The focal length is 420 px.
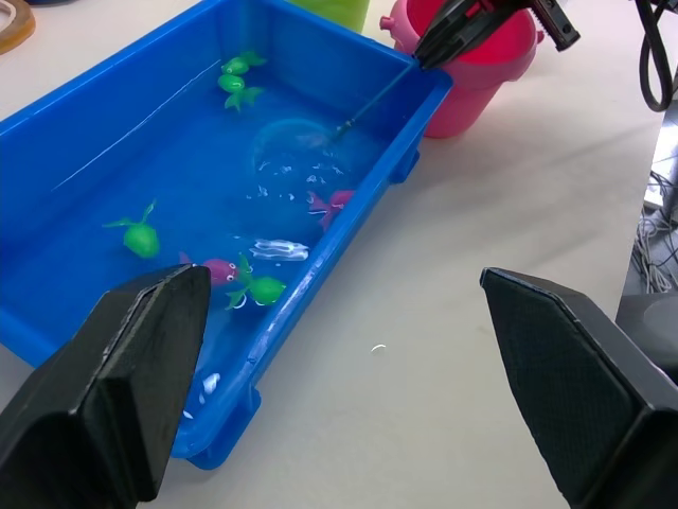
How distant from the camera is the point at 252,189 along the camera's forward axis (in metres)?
0.307

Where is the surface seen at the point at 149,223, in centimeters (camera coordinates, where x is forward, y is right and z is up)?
(27.8, -12.2, 1.9)

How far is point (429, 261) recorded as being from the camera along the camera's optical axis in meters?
0.310

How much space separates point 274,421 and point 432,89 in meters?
0.249

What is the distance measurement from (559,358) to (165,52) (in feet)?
1.010

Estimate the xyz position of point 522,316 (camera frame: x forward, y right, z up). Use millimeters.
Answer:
(84, 38, -13)

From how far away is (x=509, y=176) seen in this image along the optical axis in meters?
0.375

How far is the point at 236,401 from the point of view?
0.584 feet

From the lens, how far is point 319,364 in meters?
0.257

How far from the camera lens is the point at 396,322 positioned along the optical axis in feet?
0.912

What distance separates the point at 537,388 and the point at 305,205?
0.785 feet

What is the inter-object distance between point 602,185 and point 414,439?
30.1 centimetres

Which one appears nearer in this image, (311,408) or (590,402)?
(590,402)

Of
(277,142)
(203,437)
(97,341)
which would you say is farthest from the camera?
(277,142)

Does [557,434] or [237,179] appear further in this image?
[237,179]

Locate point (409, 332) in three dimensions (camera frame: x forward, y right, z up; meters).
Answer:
(0.276, 0.050, -0.054)

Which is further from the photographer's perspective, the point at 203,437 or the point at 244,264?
the point at 244,264

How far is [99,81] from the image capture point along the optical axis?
9.91 inches

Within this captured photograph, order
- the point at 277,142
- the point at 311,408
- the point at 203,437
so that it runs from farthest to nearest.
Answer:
the point at 277,142, the point at 311,408, the point at 203,437

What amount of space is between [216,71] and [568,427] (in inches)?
13.70

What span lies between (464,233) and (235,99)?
0.217 m

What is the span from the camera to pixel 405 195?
339 millimetres

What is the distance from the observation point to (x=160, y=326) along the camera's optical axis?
69 mm
